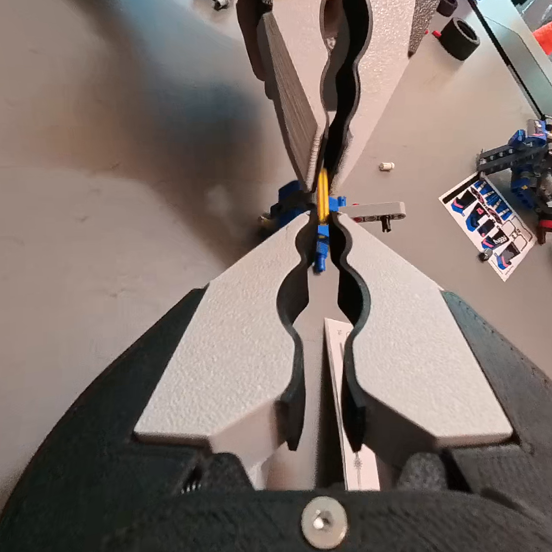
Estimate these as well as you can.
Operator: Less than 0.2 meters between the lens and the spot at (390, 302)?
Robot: Yes.
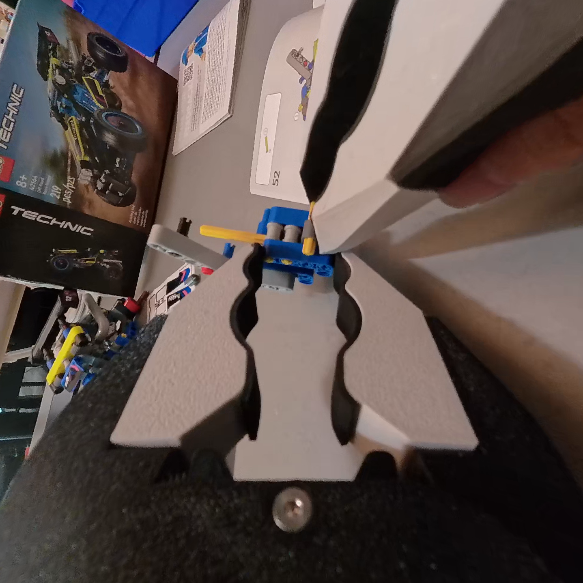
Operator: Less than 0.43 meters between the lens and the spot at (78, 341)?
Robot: Yes.
